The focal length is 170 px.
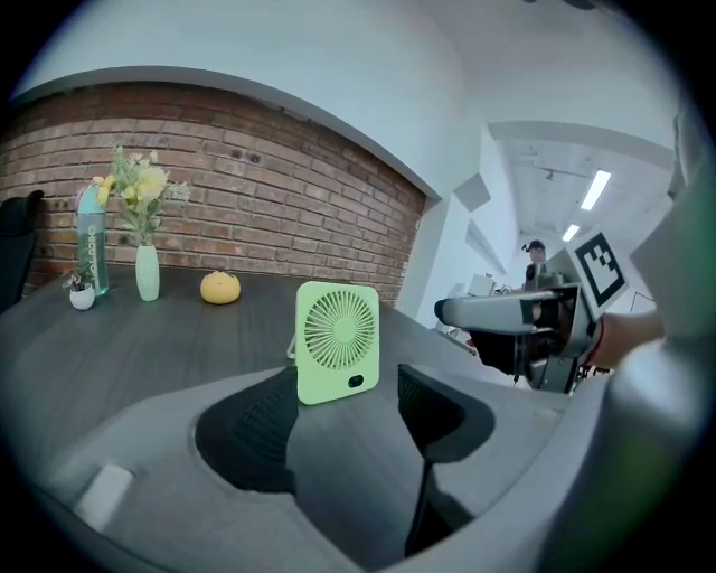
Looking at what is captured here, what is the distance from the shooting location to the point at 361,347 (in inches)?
9.62

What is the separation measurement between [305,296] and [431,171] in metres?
1.07

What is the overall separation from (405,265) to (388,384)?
1.04 metres

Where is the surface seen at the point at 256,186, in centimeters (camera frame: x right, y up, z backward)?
(-37.4, 36.8, -53.5)

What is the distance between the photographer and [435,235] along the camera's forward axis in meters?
1.05

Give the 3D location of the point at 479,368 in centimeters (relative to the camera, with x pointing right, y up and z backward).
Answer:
(32.2, -22.3, -35.5)

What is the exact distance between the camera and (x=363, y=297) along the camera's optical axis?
0.26 m

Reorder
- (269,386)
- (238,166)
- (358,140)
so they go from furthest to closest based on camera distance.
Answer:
(358,140)
(238,166)
(269,386)

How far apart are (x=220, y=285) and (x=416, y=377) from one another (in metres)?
0.44

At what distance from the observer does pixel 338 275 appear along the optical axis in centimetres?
89.0

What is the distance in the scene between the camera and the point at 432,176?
86.8cm

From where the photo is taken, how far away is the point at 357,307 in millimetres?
250

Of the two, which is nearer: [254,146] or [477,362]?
[477,362]

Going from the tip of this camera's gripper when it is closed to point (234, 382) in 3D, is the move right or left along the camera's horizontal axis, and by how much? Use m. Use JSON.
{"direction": "left", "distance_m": 0.075}

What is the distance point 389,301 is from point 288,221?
881mm

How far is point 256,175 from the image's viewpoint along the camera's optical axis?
0.52 metres

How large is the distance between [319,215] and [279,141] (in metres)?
0.35

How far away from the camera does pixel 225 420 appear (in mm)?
47

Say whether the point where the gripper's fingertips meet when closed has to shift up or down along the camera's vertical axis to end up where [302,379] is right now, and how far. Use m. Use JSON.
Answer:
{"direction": "down", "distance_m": 0.068}

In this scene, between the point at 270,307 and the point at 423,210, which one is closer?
the point at 270,307

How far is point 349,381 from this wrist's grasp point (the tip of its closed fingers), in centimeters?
14.6

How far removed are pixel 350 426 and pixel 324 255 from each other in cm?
72.0

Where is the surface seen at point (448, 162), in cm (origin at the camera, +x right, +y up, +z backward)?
(62.5, 81.9, -91.8)

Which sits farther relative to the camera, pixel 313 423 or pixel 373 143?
pixel 373 143

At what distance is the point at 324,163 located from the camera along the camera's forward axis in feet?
2.14

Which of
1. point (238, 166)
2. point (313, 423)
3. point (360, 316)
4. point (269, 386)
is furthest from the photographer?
point (238, 166)

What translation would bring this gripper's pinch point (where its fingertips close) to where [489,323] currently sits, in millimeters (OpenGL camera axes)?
(99, 21, -3)
